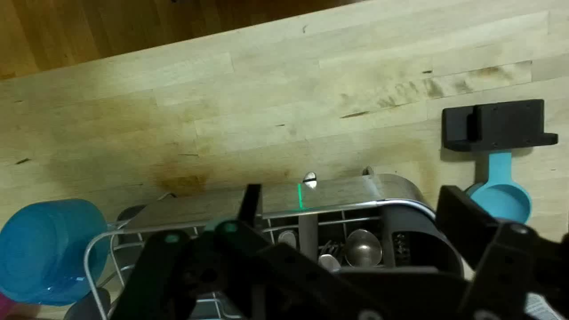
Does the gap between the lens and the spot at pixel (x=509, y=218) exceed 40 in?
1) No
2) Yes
1
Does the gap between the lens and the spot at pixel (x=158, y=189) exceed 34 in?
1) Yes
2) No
2
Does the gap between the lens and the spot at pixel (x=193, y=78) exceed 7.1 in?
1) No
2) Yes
2
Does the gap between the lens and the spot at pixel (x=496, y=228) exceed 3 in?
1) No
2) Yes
2
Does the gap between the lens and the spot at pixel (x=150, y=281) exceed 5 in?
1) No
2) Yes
1
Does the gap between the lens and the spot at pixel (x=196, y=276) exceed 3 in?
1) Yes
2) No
1
